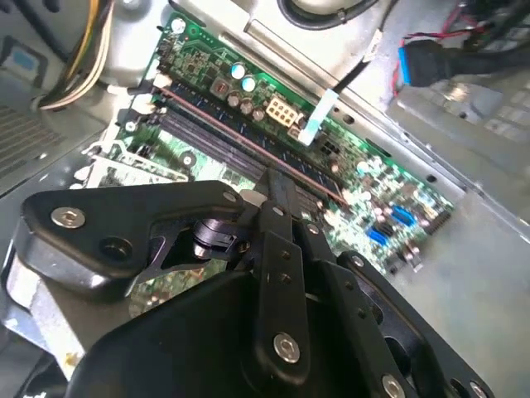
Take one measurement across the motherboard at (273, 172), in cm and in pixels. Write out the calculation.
Physical size ≈ 23.9 cm
Edge pixels: (134, 98), (420, 250)
Size in the image = √((420 - 134)² + (250 - 98)²) = 324 px
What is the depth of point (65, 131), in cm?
19.8
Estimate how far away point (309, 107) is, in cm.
21.8
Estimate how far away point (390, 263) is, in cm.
27.5
